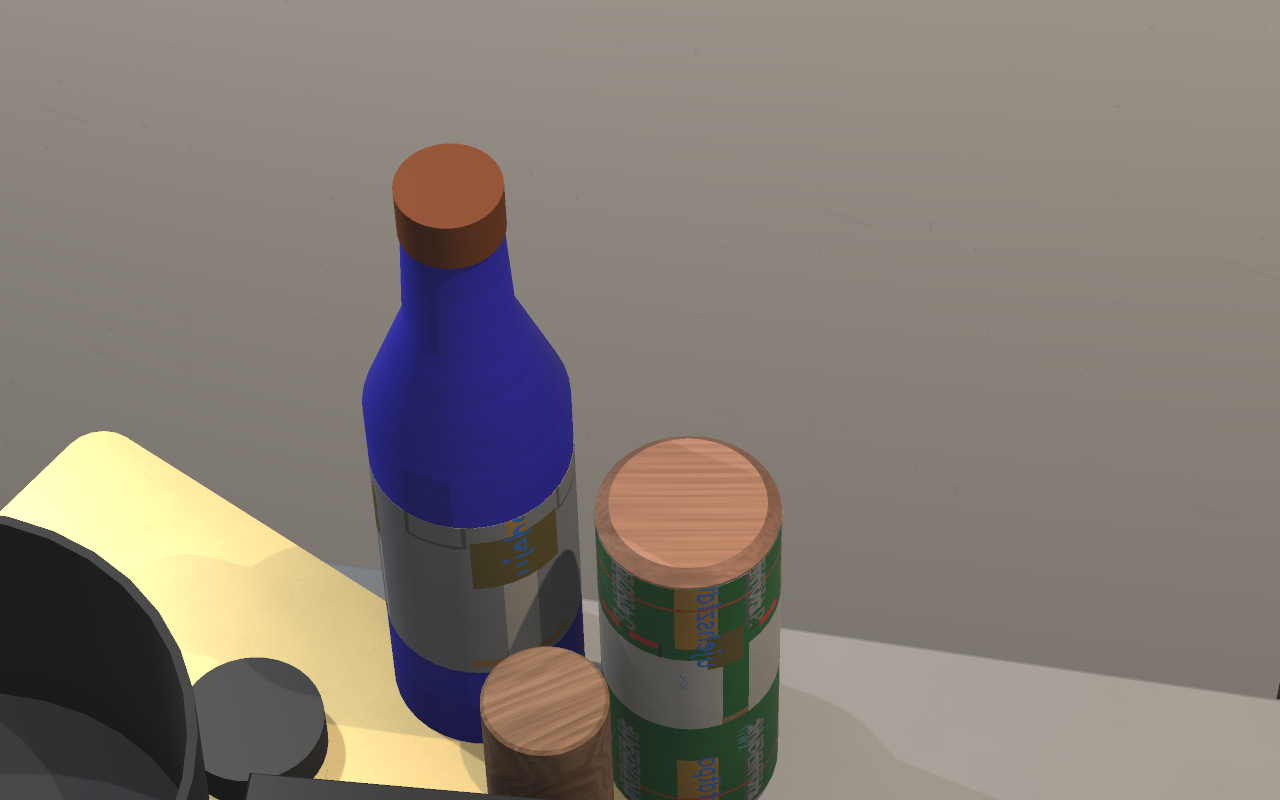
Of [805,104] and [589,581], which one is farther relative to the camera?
[589,581]

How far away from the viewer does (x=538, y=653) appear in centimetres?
113.1

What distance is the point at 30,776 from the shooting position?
1210 mm

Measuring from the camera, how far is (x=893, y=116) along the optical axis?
1525 millimetres

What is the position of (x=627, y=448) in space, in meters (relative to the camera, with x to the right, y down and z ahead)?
(-0.005, 0.021, 1.731)

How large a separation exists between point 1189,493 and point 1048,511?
0.212 ft

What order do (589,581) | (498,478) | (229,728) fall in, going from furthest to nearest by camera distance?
(589,581) → (229,728) → (498,478)

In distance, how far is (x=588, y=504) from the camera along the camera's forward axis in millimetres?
1770

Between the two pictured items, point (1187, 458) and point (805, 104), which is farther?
point (1187, 458)

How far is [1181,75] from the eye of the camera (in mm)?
1477

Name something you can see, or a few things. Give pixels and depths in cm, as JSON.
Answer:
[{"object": "bottle", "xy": [468, 451], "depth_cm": 110.3}]

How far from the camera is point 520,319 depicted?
1098 millimetres

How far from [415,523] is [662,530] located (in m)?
0.077

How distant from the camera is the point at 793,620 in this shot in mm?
1813

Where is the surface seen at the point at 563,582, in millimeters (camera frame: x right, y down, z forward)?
(-23, 54, 1174)

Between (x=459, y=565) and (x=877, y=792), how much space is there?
15.8 centimetres

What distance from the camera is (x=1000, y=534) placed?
1730 mm

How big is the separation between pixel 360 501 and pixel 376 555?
0.042 m
